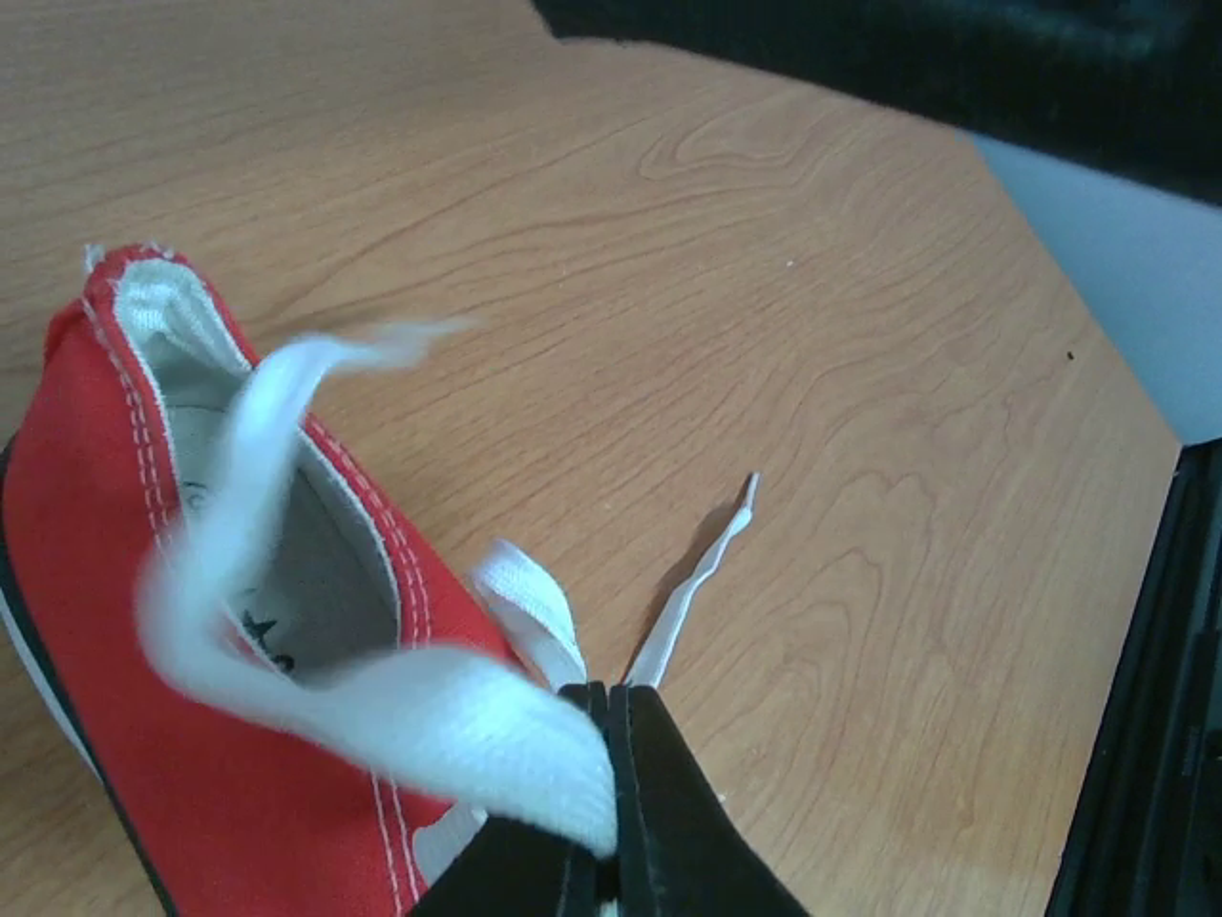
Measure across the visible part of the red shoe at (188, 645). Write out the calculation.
Real size: about 6.7 cm
Edges: (57, 718), (408, 524)
Apparent size = sqrt((408 - 57)^2 + (718 - 524)^2) = 401 px
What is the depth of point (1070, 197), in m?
0.542
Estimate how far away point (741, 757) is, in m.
0.227
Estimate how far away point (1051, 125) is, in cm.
6.3
